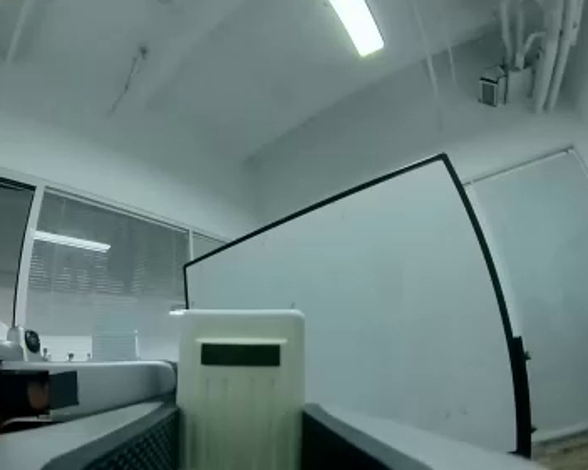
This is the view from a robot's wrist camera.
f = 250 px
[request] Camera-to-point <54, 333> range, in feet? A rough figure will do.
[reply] Approximately 3 ft
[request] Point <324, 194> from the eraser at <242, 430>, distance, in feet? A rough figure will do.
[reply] Approximately 9 ft
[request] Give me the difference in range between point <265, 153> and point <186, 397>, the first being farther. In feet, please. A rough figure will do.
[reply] Approximately 10 ft
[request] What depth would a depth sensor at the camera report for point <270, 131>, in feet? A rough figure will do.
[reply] Approximately 10 ft
